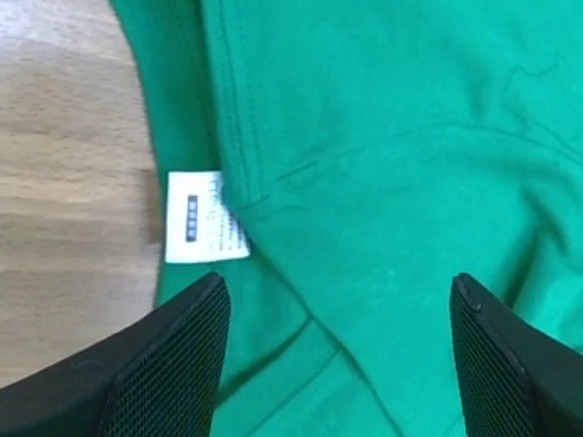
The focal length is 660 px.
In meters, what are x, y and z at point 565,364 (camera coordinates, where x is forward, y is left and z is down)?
(0.090, -0.039, 0.021)

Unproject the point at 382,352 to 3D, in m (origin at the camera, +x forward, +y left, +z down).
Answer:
(0.262, -0.037, 0.054)

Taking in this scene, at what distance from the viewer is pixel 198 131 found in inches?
8.63

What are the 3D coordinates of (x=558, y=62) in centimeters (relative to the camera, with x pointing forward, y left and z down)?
(27.5, -11.7, -6.8)

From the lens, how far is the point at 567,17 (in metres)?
0.273

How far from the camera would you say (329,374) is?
10.04 inches

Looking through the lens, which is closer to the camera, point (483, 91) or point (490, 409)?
point (490, 409)

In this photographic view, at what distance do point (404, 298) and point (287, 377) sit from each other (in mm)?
57

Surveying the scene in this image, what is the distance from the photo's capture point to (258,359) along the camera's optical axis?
9.63 inches

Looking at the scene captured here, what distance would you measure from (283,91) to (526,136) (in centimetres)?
11.1

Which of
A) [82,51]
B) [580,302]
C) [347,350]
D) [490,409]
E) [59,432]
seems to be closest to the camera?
[59,432]

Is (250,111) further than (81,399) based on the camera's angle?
Yes

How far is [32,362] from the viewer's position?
21.6 cm

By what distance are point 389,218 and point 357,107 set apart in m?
0.045

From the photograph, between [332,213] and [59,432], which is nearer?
[59,432]

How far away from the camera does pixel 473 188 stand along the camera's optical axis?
27.1 cm

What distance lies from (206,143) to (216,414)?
3.75 inches

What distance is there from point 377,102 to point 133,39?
0.296 feet

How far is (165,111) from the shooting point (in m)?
0.214

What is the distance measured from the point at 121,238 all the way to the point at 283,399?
8.6 cm

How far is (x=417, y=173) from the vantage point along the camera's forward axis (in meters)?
0.258

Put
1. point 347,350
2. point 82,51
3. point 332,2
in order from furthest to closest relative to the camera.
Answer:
point 347,350
point 332,2
point 82,51

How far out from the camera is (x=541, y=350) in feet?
0.312
